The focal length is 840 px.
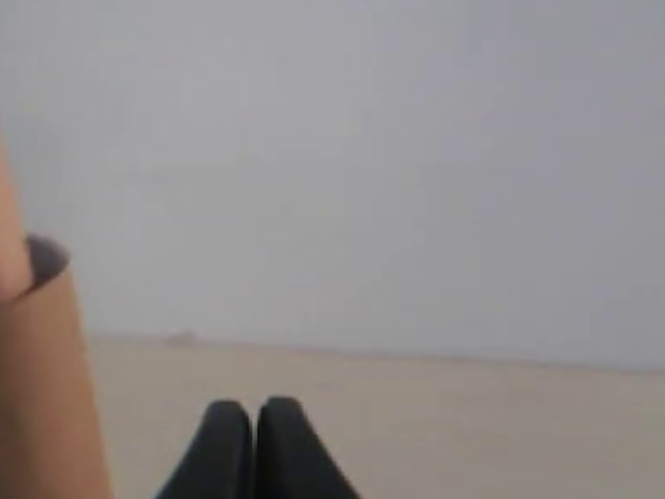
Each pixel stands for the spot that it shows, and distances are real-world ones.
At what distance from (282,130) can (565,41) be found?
188 mm

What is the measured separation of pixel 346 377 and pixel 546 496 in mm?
171

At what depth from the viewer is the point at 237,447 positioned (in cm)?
9.9

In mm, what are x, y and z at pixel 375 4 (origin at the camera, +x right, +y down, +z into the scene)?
(27, -154, 530)

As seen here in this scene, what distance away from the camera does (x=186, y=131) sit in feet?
1.924

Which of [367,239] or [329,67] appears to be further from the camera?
[367,239]

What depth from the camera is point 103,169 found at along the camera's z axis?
609 mm

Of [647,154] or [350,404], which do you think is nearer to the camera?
[647,154]

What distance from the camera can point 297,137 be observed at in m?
0.577

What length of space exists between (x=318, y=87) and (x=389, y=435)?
0.237m

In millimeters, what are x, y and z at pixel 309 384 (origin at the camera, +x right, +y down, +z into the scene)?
(-17, 100, 626)

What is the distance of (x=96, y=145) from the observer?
1.971 feet

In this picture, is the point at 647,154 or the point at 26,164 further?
the point at 26,164

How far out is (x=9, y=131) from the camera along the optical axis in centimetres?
60.5

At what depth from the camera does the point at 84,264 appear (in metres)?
0.653

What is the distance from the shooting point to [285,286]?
25.07 inches

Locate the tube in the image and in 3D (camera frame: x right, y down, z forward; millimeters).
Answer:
(9, 443), at (-88, 53, 223)

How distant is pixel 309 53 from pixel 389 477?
27.6 cm
